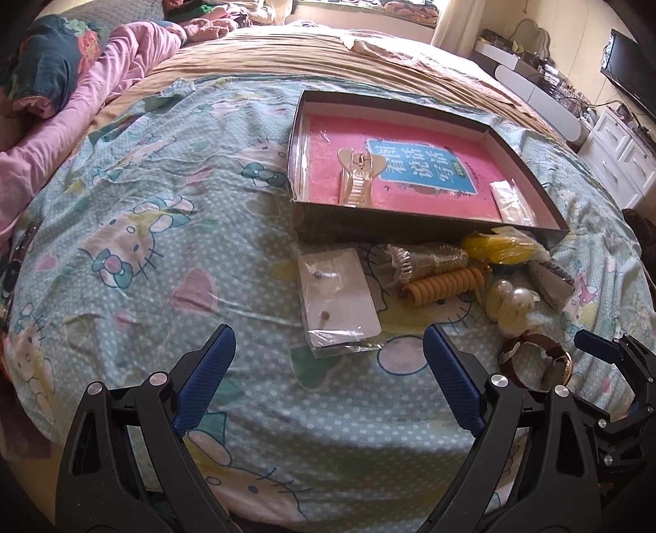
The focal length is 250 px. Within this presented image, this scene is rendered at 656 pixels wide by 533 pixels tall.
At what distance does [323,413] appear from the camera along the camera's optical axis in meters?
0.120

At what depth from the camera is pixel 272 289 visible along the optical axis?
159 mm

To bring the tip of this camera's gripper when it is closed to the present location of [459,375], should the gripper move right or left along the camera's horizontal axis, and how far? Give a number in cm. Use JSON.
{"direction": "right", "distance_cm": 4.8}

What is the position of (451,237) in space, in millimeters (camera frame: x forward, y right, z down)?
(182, 97, -19)

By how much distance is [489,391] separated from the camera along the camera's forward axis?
6.3 cm

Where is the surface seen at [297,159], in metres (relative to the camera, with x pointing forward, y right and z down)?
(0.217, -0.027, -0.094)

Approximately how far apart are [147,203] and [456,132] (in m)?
0.423

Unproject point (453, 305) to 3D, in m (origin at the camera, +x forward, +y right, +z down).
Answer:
(0.168, 0.093, 0.032)

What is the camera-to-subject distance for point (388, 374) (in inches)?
5.36

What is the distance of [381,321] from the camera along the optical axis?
154mm

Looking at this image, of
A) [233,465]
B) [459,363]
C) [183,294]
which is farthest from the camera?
[183,294]

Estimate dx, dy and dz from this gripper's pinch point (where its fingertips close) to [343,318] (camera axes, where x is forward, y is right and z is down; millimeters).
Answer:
(11, 9, -3)

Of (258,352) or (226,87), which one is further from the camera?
(226,87)

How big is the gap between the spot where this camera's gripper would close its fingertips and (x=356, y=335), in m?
0.018

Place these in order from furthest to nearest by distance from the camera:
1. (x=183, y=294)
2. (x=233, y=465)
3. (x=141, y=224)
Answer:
(x=141, y=224) → (x=183, y=294) → (x=233, y=465)

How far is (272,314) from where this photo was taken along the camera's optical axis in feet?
0.490

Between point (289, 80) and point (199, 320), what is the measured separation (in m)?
0.465

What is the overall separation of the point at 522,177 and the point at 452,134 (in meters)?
0.130

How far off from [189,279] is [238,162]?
0.131 meters

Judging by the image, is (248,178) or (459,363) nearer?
(459,363)

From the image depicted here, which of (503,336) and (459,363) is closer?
(459,363)

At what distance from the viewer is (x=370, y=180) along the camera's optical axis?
183 millimetres

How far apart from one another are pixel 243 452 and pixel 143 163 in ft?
1.022

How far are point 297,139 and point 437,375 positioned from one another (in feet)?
0.748

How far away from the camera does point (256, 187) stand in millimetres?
209

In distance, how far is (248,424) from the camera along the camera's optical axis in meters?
0.113

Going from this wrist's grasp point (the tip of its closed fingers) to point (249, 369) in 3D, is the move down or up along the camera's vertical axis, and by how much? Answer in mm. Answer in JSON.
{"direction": "down", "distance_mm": 26}
